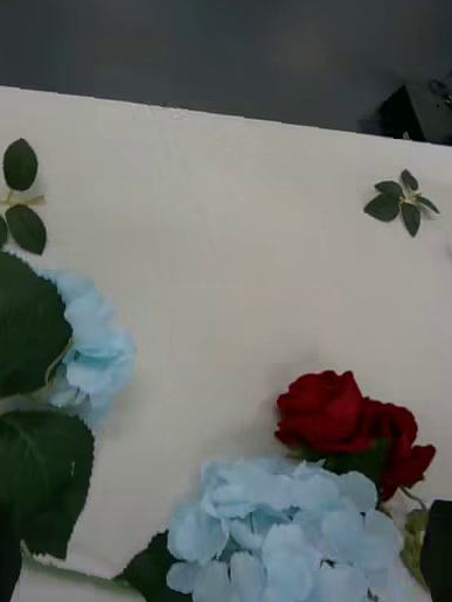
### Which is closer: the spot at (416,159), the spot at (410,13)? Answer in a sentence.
The spot at (416,159) is closest.

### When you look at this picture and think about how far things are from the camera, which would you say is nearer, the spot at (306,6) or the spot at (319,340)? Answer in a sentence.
The spot at (319,340) is nearer the lens.

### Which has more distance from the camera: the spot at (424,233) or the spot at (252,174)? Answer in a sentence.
The spot at (424,233) is deeper.

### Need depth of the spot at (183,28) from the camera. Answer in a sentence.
I'd say 1900 mm.

